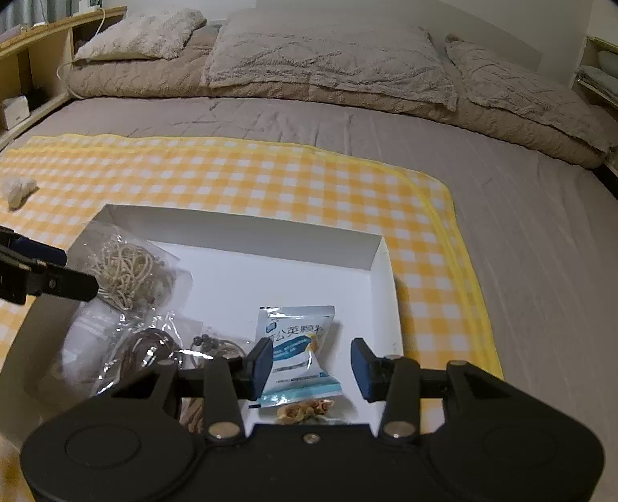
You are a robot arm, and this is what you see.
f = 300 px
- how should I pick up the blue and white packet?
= Pinch it gently and lift straight up, since the wrapper looks thin and could crush or slip.
- Is the blue-and-white sachet at column 298, row 345 located more distant from the camera compared to point column 301, row 159?
= no
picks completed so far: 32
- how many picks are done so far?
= 32 picks are done so far.
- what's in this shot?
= A black gripper is over a white open box of small plastic bags and packets, set on a checked cloth on a bed with pillows at the back.
- Give me the range from the camera to the bed at column 529, row 240. Use millimeters.
= 409
- how much deeper in the frame is point column 193, row 48 than point column 520, row 251
Use millimeters.
= 323
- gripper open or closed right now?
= It's open, with a clear gap between the two fingers.
- Camera-to-point column 459, row 330 range in millimeters?
= 281
